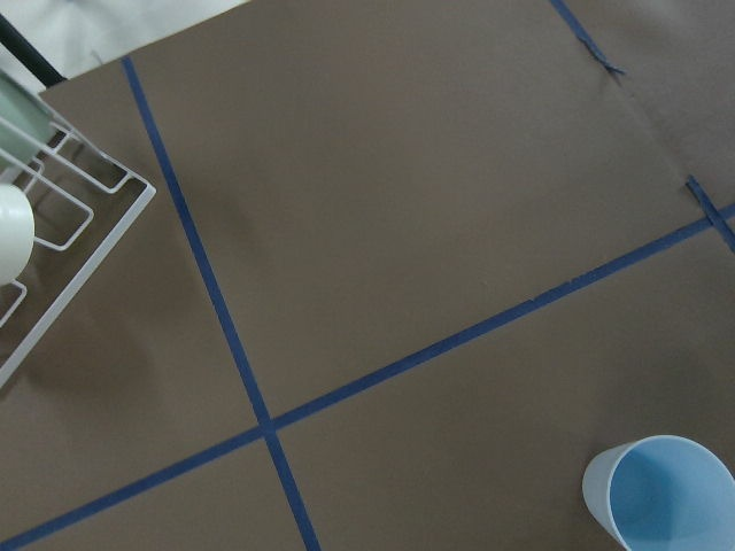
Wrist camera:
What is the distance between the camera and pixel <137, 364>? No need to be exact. 17in from the camera.
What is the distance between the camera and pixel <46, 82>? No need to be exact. 24in from the camera.
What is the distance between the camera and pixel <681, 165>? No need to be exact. 18in from the camera.
